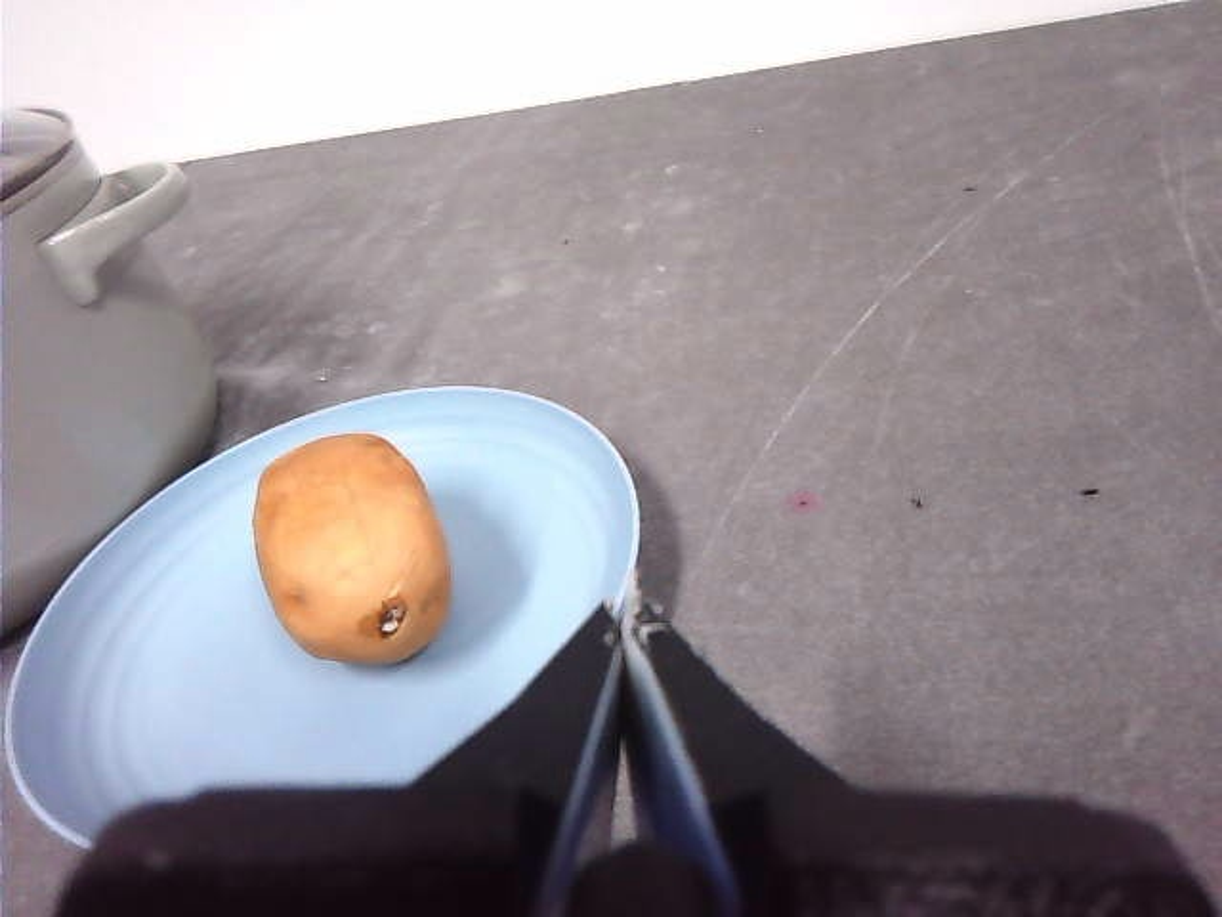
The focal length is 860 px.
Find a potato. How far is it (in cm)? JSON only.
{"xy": [350, 543], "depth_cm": 24.0}
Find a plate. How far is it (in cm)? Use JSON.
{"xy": [163, 686], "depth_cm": 28.0}
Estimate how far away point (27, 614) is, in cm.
30.7
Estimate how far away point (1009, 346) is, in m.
0.348
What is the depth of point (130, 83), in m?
0.793
